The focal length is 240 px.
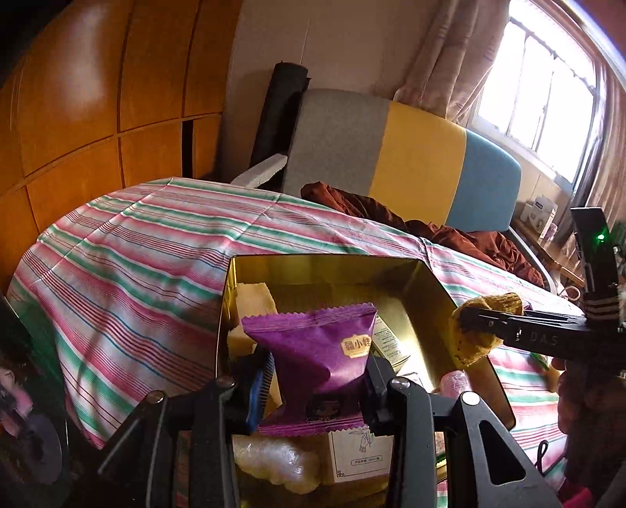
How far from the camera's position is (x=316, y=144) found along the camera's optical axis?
91.9 cm

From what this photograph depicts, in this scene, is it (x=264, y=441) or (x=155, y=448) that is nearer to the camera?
(x=155, y=448)

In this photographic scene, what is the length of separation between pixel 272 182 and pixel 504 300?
101.9 centimetres

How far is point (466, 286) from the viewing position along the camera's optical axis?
39.9 centimetres

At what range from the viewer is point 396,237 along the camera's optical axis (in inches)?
19.29

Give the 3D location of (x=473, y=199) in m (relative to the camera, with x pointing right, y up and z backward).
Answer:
(0.736, 0.334, -0.871)

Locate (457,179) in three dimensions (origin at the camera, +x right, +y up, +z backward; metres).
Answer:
(0.643, 0.414, -0.852)

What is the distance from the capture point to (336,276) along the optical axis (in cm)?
33.5

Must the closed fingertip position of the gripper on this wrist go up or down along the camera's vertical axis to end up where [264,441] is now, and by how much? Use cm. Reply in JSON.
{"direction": "down", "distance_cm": 8.7}

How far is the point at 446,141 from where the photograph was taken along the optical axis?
2.642 feet

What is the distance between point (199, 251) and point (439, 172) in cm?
97.4

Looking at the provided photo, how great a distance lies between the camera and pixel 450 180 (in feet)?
2.836

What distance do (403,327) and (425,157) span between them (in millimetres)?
865

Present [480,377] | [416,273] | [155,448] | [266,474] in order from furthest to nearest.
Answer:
1. [416,273]
2. [480,377]
3. [266,474]
4. [155,448]

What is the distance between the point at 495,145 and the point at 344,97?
0.759 meters

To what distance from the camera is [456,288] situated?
1.278 feet

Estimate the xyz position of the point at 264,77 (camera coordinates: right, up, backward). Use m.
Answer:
(-0.250, 1.056, -0.952)

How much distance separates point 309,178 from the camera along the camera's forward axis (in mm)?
990

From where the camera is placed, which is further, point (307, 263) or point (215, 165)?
point (215, 165)

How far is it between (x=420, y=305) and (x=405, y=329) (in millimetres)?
59

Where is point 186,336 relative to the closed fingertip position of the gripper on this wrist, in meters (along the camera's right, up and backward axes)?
(-0.141, -0.037, -0.109)

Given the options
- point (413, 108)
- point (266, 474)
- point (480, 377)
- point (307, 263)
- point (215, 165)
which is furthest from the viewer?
point (215, 165)

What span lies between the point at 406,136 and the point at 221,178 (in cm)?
106.7

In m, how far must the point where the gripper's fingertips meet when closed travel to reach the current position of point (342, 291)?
0.210

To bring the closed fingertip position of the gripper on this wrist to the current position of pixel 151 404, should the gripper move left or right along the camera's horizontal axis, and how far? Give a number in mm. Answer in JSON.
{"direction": "left", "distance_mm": 54}

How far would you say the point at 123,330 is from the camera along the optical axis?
21.8cm
